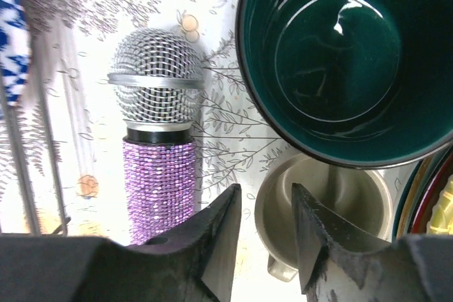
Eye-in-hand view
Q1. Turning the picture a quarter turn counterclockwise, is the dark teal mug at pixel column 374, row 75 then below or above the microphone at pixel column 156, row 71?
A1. above

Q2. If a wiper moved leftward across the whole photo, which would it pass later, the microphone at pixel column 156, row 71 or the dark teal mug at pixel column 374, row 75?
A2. the microphone

